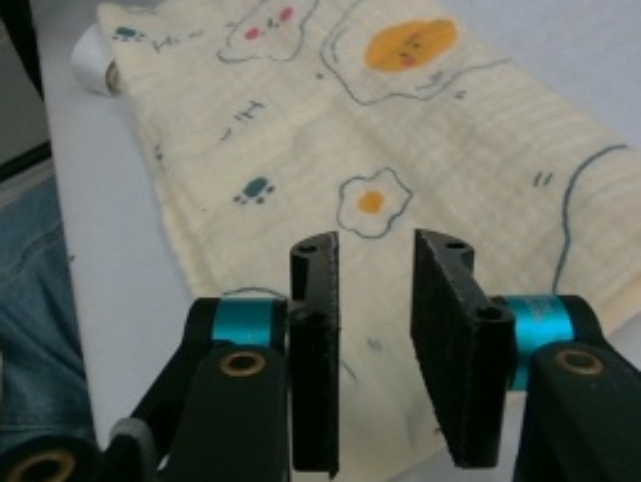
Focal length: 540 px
1. Tell me the distance from the camera to the cloth at column 391, row 121. Report lengths in meters. Round it.
From where the picture was taken, the cloth at column 391, row 121 is about 0.20 m away.
2. Would you say the spot at column 534, row 82 or the spot at column 295, row 121 is farther from the camera?
From the camera's viewpoint, the farther of the spot at column 534, row 82 and the spot at column 295, row 121 is the spot at column 295, row 121.
3. Where along the depth axis is the spot at column 379, row 362, counting from the camera in meters? Round it.
The spot at column 379, row 362 sits 0.16 m from the camera.
4. Camera-to-spot at column 551, row 330 range in meters? Round it.
Along the camera's viewing axis, the spot at column 551, row 330 is 0.08 m out.
5. What's nearer the camera in this picture, the spot at column 94, row 183 or the spot at column 615, row 313?
Of the spot at column 94, row 183 and the spot at column 615, row 313, the shallower in depth is the spot at column 615, row 313.
6. From the camera, how far is the spot at column 173, row 148 in meters? Round it.
The z-distance from the camera to the spot at column 173, row 148 is 0.25 m.
7. Measure the straight-line distance from the cloth at column 391, row 121 to the spot at column 379, row 362. Report lengths in meters. Round it.
The distance from the cloth at column 391, row 121 to the spot at column 379, row 362 is 0.09 m.
